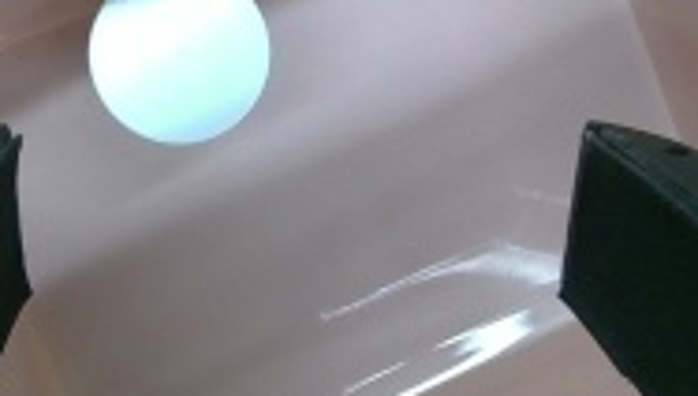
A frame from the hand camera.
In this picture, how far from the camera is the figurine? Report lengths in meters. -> Not in this picture.
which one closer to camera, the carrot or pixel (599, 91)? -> Not visible.
Depth difference? pixel (278, 278) vs. the round white cap @ (173, 50). Report lengths in meters. -> 0.07 meters.
Can you tell how far pixel (154, 110) is from the camera? Report lengths in meters. -> 0.17 meters.
